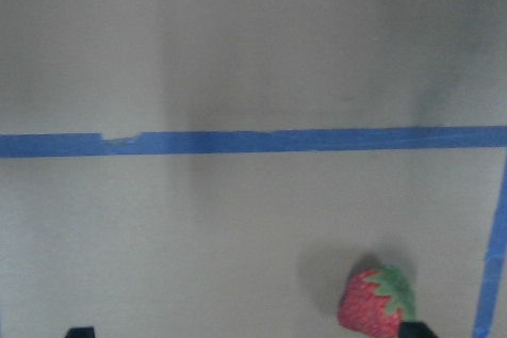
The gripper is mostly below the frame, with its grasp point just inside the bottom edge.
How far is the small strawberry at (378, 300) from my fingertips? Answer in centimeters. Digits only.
8.1
